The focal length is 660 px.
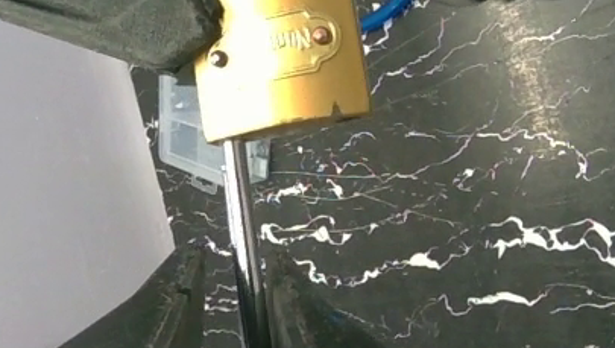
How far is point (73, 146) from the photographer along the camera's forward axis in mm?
758

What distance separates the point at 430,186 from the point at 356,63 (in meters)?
0.411

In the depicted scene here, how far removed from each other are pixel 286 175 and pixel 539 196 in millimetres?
247

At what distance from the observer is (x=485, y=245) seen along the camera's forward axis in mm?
488

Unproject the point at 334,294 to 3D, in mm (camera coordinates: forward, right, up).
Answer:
(604, 24, -109)

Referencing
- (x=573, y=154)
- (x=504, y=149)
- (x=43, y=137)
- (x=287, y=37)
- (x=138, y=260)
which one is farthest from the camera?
(x=138, y=260)

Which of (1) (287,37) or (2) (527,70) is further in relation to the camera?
(2) (527,70)

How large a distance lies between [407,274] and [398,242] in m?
0.027

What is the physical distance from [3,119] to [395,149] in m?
0.447

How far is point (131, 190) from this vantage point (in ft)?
2.610

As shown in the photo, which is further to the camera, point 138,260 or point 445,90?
point 138,260

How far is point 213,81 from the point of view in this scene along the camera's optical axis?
11.4cm

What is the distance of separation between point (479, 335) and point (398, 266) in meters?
0.082

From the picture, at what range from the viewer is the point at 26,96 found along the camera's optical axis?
0.732 metres

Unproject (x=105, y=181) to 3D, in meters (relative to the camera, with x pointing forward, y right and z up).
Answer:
(0.775, -0.244, -0.009)

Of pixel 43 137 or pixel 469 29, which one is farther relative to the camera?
pixel 43 137

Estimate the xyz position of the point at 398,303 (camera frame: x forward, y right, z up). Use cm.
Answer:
(55.2, 7.4, -10.7)

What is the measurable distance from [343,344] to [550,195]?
390mm

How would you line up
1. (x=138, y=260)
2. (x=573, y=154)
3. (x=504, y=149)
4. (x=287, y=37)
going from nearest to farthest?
(x=287, y=37)
(x=573, y=154)
(x=504, y=149)
(x=138, y=260)

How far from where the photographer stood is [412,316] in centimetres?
54.4

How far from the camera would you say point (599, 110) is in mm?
419

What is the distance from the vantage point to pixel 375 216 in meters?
0.556

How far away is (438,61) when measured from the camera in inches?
19.39
